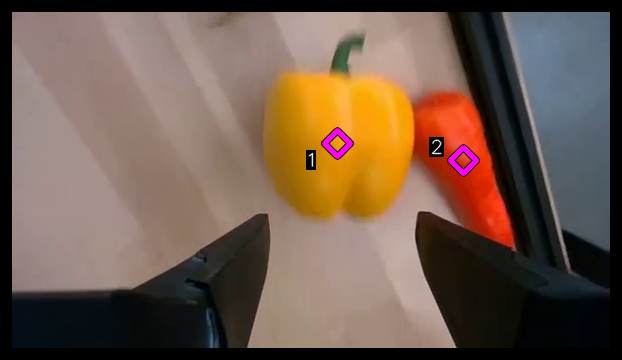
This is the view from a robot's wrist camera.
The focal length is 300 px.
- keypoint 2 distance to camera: 171 millimeters
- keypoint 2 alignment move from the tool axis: 76 millimeters to the right and 7 millimeters up
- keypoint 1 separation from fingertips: 41 millimeters
